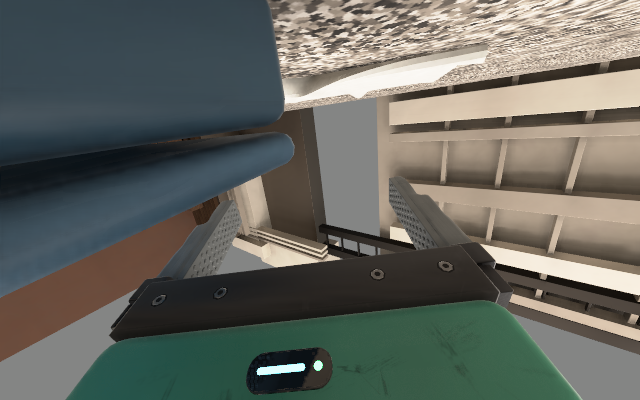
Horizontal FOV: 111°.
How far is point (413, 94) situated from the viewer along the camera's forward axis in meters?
1.042

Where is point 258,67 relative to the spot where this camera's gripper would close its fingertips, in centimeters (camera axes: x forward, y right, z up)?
(-10.3, -1.1, 3.7)

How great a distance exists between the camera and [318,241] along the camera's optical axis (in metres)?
1.766

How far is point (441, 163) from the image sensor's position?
107.4 cm

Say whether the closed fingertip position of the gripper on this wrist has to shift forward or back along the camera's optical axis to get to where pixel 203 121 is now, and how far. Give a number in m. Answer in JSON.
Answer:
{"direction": "back", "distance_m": 0.115}

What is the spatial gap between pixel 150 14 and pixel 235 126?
2.6 cm

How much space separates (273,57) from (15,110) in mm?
56

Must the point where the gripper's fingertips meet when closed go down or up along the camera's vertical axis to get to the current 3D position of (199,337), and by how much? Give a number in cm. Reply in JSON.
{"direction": "down", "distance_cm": 3.6}

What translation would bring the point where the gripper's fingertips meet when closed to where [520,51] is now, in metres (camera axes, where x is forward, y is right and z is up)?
(0.074, 0.219, 0.158)

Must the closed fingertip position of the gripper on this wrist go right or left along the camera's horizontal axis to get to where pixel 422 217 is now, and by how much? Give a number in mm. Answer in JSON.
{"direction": "right", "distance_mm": 57}

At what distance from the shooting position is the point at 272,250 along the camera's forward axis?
1935 millimetres

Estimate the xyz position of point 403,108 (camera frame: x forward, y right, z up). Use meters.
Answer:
(1.006, 0.374, 0.410)

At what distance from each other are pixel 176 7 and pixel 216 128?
2.2 centimetres

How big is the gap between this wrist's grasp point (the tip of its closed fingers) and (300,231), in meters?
1.702

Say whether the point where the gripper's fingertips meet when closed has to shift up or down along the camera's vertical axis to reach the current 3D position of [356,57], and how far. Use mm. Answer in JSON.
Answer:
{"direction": "up", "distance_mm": 111}

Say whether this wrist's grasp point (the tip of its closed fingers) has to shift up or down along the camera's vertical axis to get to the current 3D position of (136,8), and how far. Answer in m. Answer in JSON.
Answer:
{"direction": "up", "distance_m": 0.031}

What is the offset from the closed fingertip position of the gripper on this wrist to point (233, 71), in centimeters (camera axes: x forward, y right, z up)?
(-11.1, -1.5, 3.1)

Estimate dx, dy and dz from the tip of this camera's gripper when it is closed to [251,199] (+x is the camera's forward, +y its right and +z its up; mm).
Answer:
(1684, -558, 5)

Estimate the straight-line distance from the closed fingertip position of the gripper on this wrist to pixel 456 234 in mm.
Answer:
95

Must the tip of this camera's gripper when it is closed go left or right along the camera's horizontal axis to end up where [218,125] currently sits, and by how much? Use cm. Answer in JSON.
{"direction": "left", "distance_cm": 1.9}
